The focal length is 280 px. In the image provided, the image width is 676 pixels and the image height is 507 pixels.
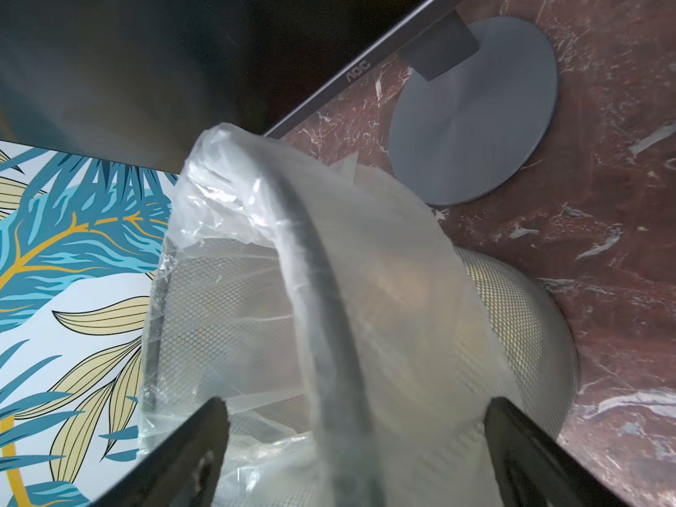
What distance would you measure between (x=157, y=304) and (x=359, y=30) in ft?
0.65

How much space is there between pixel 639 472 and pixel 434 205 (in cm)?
27.1

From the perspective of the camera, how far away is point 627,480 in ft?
0.67

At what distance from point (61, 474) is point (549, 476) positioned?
84.0 cm

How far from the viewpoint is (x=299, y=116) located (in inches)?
10.57

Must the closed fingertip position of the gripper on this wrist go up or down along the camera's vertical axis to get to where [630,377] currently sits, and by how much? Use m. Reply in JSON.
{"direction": "down", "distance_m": 0.040}

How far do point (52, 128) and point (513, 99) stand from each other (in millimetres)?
450

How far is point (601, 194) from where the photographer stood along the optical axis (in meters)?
0.23

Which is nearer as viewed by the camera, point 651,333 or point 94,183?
point 651,333

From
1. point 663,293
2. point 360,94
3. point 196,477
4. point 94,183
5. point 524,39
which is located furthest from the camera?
point 94,183

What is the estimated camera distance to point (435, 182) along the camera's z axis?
0.34 metres

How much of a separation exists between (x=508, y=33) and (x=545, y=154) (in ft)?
0.42

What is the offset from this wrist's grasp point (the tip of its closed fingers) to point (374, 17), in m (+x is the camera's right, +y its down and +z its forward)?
(0.016, -0.183, 0.073)

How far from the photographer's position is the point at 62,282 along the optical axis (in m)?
0.59

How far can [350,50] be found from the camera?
0.638 ft

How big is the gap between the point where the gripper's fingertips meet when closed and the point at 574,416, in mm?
250

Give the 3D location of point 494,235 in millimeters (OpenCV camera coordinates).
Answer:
(166, -17, 291)

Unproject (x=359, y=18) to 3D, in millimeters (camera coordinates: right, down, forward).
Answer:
(13, -133, 170)

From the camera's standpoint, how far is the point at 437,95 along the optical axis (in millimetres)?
340

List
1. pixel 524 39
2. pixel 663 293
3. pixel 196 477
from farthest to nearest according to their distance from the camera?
pixel 524 39, pixel 663 293, pixel 196 477

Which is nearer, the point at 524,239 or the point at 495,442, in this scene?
the point at 495,442

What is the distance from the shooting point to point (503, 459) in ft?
0.28

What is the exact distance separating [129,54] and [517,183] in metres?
0.34

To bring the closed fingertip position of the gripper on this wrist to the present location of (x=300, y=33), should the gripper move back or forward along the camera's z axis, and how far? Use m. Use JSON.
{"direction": "forward", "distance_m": 0.085}

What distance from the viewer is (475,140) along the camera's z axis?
30.1 centimetres

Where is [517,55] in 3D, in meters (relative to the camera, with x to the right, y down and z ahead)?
(0.182, -0.186, 0.272)

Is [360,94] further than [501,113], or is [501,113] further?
[360,94]
